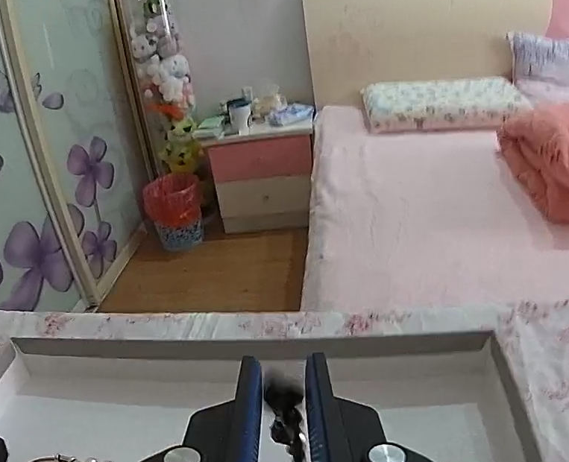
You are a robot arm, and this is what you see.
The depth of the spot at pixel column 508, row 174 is 48in.
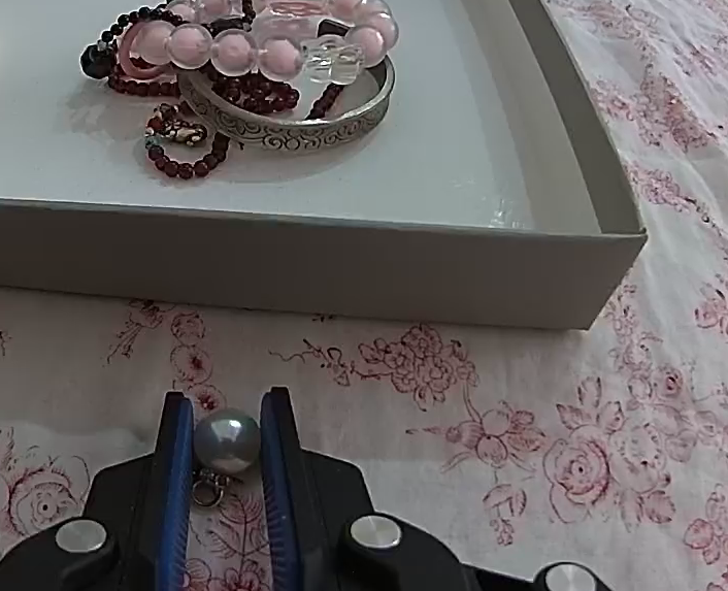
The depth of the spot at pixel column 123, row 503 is 3in.
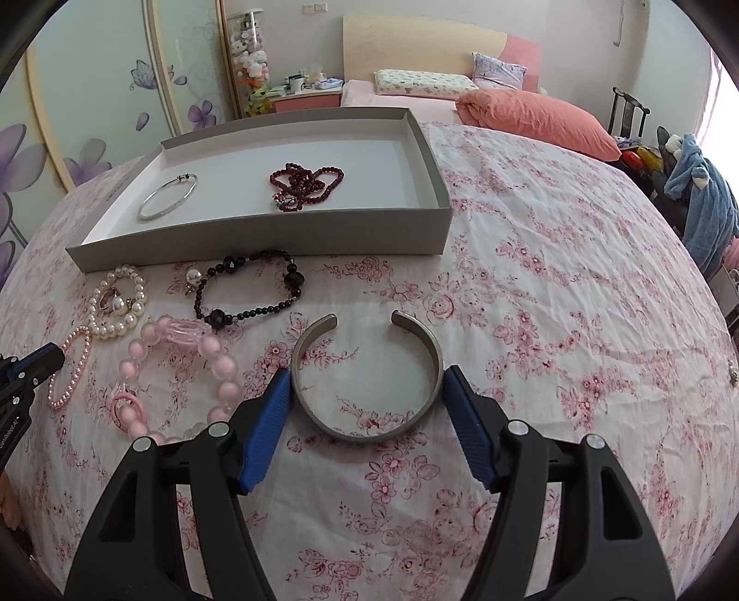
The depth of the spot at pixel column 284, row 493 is 4in.
